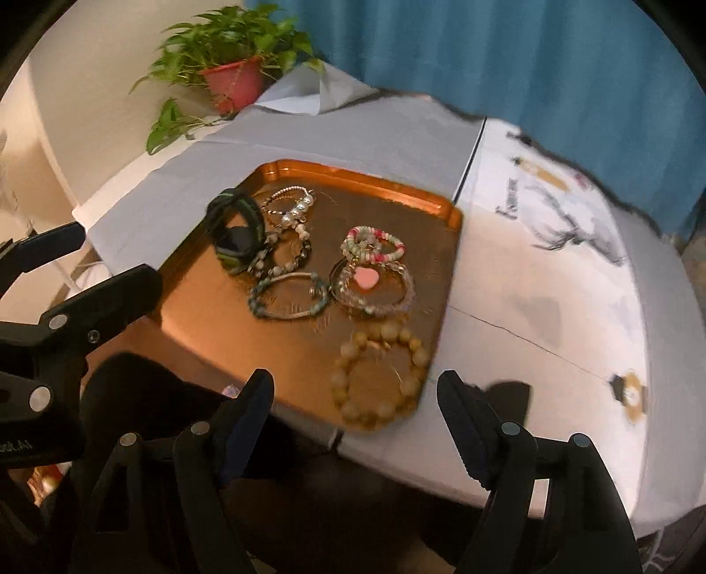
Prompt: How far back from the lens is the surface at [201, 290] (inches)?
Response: Roughly 8.7 inches.

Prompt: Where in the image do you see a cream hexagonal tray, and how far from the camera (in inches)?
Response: I can't find the cream hexagonal tray in this picture.

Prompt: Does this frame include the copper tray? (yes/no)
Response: Yes.

